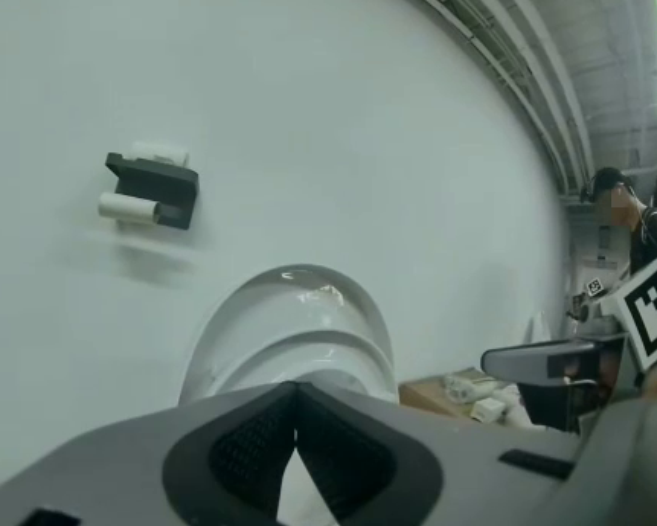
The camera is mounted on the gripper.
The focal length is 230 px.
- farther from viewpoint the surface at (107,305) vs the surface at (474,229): the surface at (474,229)
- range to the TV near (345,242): not in this picture
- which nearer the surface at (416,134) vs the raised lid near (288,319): the raised lid near (288,319)
